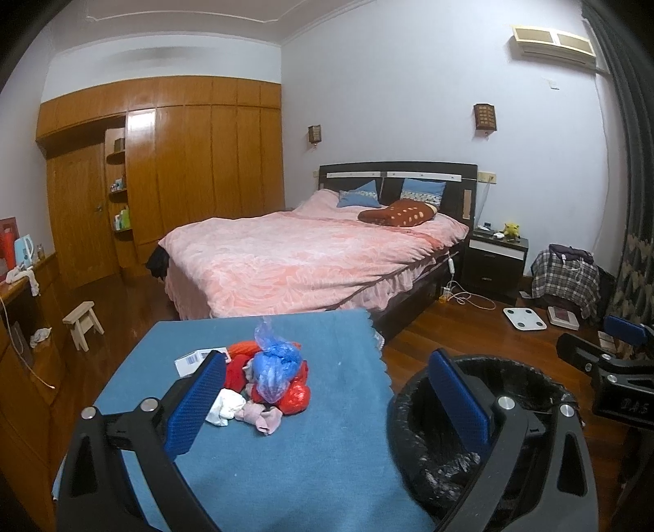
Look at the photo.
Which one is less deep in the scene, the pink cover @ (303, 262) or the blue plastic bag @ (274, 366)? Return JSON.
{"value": "blue plastic bag"}

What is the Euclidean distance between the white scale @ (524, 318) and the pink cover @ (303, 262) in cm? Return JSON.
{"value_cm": 153.9}

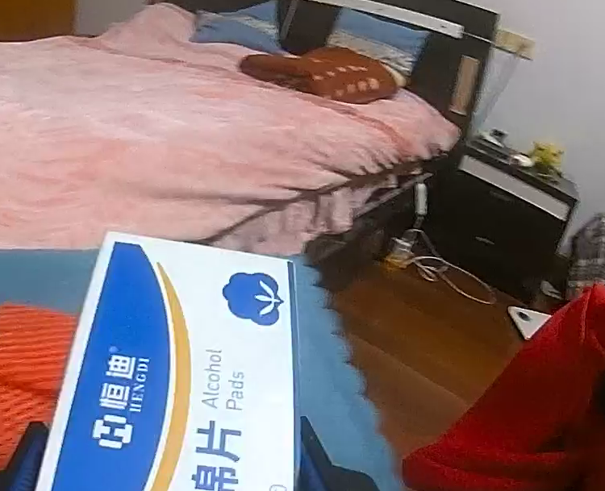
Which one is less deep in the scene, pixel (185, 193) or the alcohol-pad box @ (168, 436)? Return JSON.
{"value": "alcohol-pad box @ (168, 436)"}

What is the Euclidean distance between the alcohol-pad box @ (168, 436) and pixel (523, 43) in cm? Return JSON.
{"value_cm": 225.6}

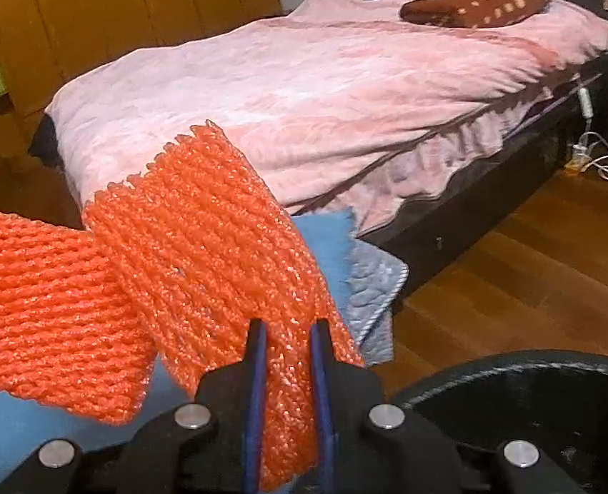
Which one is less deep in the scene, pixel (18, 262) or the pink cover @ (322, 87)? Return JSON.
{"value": "pixel (18, 262)"}

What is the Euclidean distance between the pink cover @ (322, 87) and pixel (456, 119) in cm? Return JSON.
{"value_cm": 32.2}

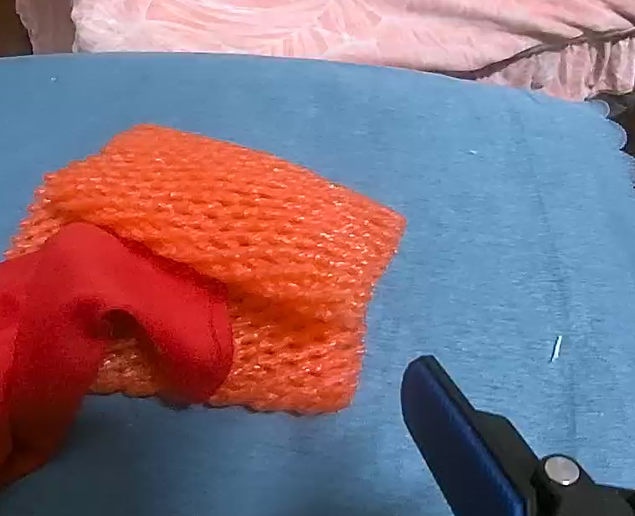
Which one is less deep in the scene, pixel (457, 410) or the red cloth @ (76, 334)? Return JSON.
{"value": "pixel (457, 410)"}

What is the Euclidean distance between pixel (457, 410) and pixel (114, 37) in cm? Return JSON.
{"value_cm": 41.9}

